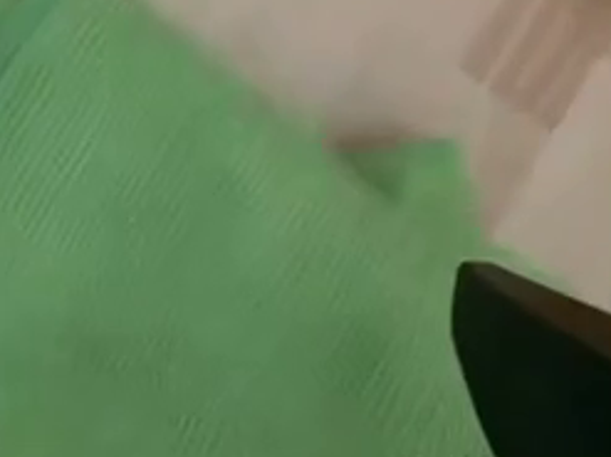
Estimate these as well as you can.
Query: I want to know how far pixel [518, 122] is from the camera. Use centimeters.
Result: Roughly 18.3 cm.
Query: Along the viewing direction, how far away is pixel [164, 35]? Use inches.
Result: It's 4.8 in away.
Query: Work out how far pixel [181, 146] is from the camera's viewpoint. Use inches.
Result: 4.7 in or so.
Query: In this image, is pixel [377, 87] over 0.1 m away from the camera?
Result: Yes.
